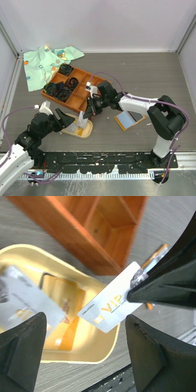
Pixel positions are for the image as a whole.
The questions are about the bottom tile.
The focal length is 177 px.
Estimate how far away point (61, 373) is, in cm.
24.1
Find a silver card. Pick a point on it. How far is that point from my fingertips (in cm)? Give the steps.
Where the fingertips would meet: at (85, 316), depth ≈ 14.9 cm
Silver card: at (15, 302), depth ≈ 18.3 cm
Forward = object depth − fingertip depth = 18.3 − 14.9 = 3.4 cm
Right of the fingertips ≈ -7.3 cm
Down from the fingertips ≈ -1.0 cm
Straight-line distance = √(forward² + right² + down²) = √(3.4² + (-7.3)² + (-1.0)²) = 8.1 cm
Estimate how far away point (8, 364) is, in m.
0.08
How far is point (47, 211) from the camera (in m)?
0.17
